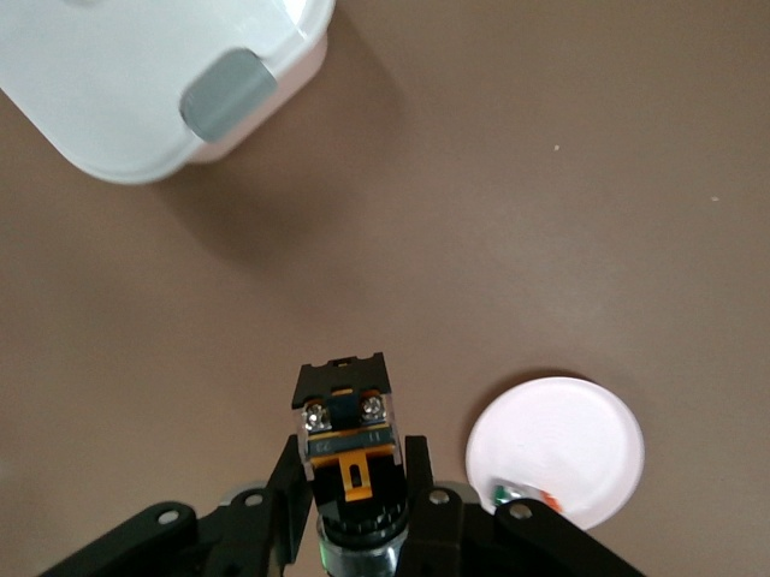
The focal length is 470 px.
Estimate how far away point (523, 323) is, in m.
0.49
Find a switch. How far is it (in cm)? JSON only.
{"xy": [347, 422], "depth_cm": 13.1}
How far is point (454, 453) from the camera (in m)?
0.52
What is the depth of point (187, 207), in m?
0.49
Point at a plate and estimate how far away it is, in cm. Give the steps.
Position in the image: (567, 433)
Endpoints: (470, 434), (644, 465)
Size in the image = √((644 - 470)² + (465 - 434)²) = 177 px
Actual size ≈ 19.2 cm
Distance from the camera = focal length · actual size / size in the image = 470 · 19.2 / 177 = 51.0 cm
